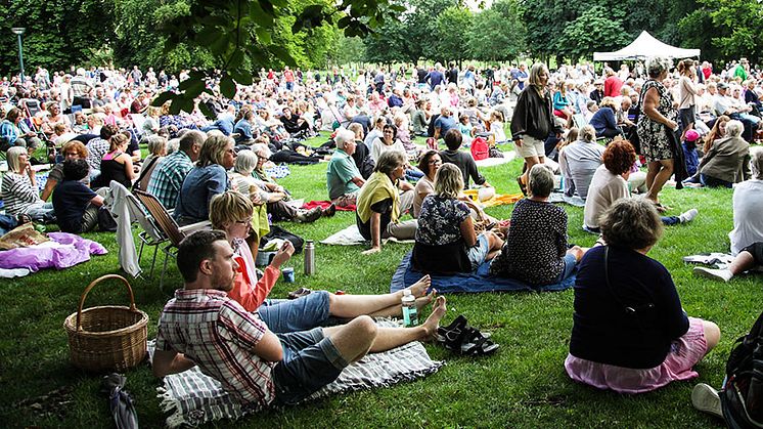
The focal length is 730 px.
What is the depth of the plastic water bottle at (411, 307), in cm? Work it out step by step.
Edges: (406, 288), (411, 327)
Actual size parallel to the image plane ≈ 28.0 cm
Apparent size = √((411 − 406)² + (327 − 288)²) = 39 px
Distance from the camera = focal length × actual size / apparent size = 730 × 28.0 / 39 = 524.1 cm
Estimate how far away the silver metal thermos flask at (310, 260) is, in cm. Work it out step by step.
Edges: (309, 240), (309, 276)
Actual size parallel to the image plane ≈ 33.8 cm
Apparent size = 276 − 240 = 36 px
Distance from the camera = focal length × actual size / apparent size = 730 × 33.8 / 36 = 685.4 cm
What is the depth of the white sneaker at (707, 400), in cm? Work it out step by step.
Edges: (696, 384), (722, 418)
Actual size parallel to the image plane ≈ 22.6 cm
Apparent size = √((722 − 696)² + (418 − 384)²) = 43 px
Distance from the camera = focal length × actual size / apparent size = 730 × 22.6 / 43 = 383.7 cm
